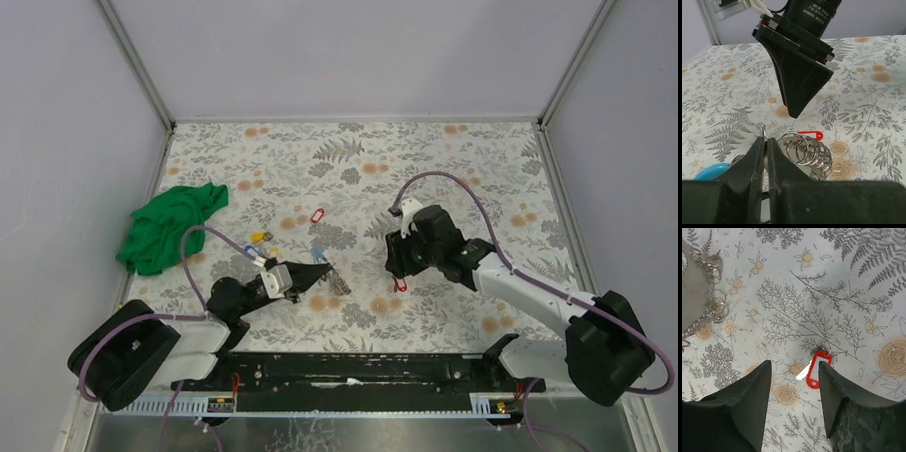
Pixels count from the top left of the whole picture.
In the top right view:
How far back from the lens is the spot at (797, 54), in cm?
Its depth is about 24.0 centimeters.
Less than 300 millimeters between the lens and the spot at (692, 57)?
no
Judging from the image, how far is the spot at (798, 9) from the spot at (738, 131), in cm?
Roughly 25.5 centimeters.
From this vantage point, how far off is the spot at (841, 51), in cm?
I'd say 61.2 centimeters.
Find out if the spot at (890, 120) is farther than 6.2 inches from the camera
yes
